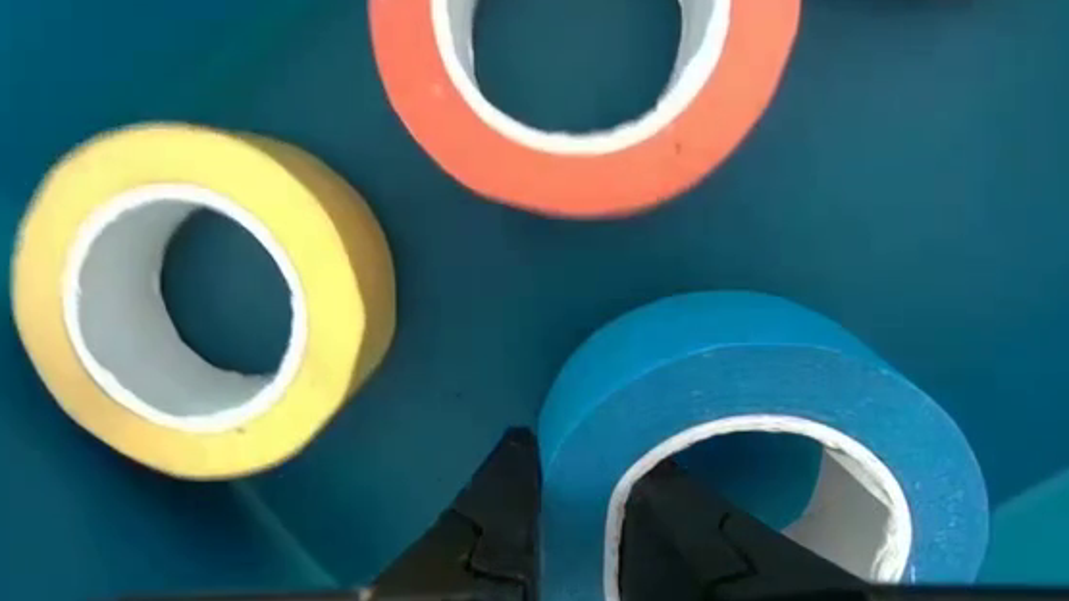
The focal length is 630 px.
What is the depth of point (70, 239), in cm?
10.1
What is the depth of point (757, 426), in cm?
8.2
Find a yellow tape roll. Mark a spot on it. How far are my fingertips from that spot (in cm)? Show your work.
Where the fingertips would meet: pixel (565, 451), depth: about 11.0 cm
Yellow tape roll: pixel (208, 422), depth: about 10.7 cm
Ahead = object depth - fingertip depth = 10.7 - 11.0 = -0.3 cm
Right of the fingertips: about -6.1 cm
Down from the fingertips: about -0.5 cm
Distance = sqrt(ahead^2 + right^2 + down^2) = sqrt((-0.3)^2 + (-6.1)^2 + (-0.5)^2) = 6.1 cm
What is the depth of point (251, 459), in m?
0.107
